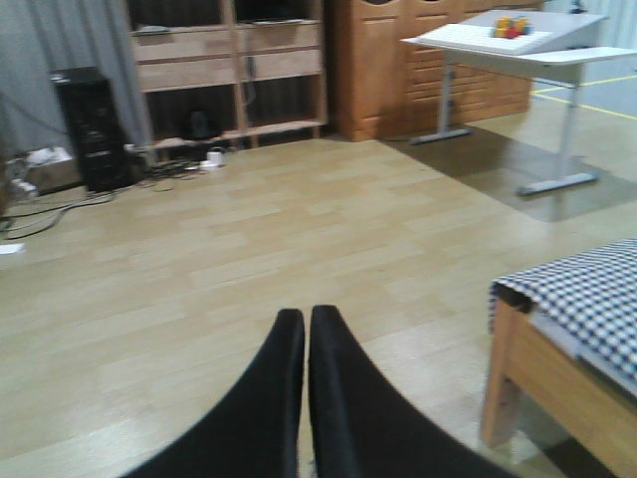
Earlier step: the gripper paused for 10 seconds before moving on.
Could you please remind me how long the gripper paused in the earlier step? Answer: 10 seconds
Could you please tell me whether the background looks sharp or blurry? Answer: The background looks somewhat soft and blurry.
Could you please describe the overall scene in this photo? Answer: The photo shows an indoor room with a wide, pale, shiny floor. Wooden shelves and a cabinet stand along the back, with a dark upright object and some cables on the left. On the right there is a light-topped table with colourful items on it, and a wooden piece of furniture with a checked cloth is closer to the camera.
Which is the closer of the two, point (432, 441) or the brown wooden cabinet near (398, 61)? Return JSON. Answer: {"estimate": "point (432, 441)"}
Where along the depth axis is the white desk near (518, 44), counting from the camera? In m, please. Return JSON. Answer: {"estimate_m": 2.44}
